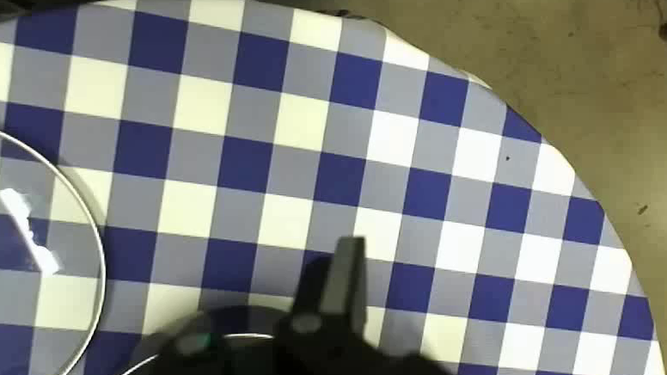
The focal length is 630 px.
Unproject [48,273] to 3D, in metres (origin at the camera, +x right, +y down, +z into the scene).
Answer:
(-0.224, 0.069, 0.538)

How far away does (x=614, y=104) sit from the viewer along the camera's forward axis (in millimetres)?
1361

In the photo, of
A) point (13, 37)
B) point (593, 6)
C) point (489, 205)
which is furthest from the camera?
point (593, 6)

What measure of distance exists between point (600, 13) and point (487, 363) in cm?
103.5

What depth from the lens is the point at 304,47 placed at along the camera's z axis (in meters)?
0.540

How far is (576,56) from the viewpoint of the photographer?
1.341 m

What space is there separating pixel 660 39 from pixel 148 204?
1261 millimetres

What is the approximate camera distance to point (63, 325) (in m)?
0.542

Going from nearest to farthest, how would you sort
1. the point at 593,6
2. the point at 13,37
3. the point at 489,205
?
the point at 13,37 → the point at 489,205 → the point at 593,6

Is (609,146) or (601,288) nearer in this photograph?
(601,288)

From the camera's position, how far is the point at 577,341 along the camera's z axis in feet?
1.945

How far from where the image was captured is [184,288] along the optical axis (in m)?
0.550

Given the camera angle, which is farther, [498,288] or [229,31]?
[498,288]

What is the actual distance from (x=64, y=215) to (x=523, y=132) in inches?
15.59

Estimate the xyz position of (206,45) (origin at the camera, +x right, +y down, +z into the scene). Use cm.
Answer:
(-10.1, -11.6, 53.3)

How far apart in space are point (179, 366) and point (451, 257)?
0.485 m

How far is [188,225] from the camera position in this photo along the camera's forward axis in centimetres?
54.6

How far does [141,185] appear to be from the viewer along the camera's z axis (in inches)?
21.23

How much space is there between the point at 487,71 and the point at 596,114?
0.274 meters

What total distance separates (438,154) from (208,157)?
19.8cm

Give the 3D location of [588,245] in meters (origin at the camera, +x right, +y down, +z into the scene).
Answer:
(0.247, 0.057, 0.586)

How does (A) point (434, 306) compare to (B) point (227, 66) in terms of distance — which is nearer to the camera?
(B) point (227, 66)

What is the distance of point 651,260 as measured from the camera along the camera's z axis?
1407 millimetres
